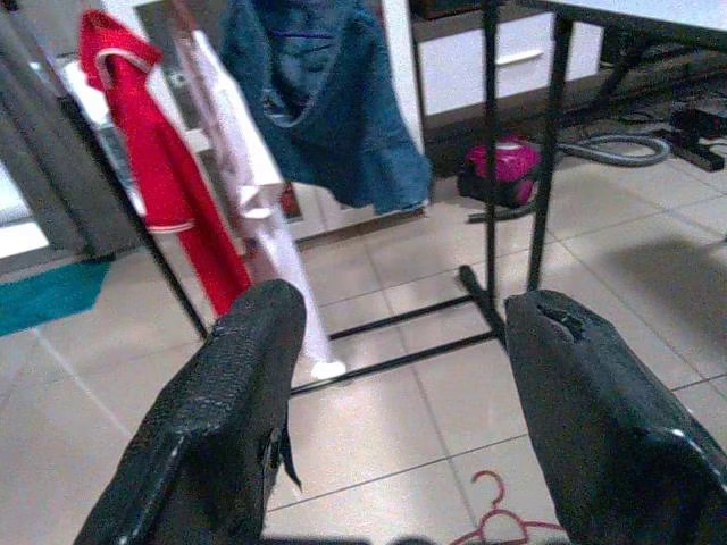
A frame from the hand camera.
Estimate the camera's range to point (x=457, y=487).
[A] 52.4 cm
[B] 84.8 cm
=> B
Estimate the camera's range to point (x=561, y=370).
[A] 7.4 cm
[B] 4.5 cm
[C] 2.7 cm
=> A
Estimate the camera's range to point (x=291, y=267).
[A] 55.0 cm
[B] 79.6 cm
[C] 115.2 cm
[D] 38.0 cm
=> B
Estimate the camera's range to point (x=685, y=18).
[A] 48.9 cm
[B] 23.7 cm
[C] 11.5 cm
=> A
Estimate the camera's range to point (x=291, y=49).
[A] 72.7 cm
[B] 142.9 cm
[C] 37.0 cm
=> A
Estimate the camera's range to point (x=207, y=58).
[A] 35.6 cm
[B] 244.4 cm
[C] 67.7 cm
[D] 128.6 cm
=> C
